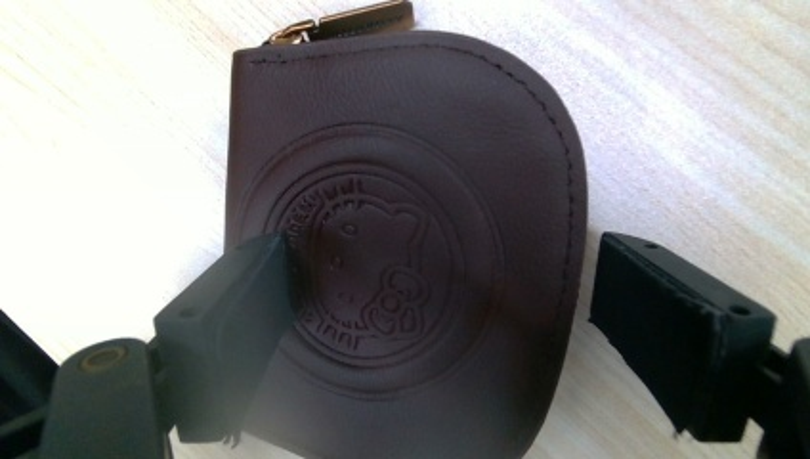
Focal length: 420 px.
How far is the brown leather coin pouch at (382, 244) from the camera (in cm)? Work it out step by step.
True span: about 8.2 cm
Edges: (228, 246), (583, 242)
Apparent span = sqrt((583 - 228)^2 + (246 - 242)^2) = 355 px
Depth = focal length * true span / apparent span = 420 * 8.2 / 355 = 9.7 cm
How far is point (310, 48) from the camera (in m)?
0.091
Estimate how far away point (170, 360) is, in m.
0.064
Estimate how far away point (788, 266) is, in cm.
10.2
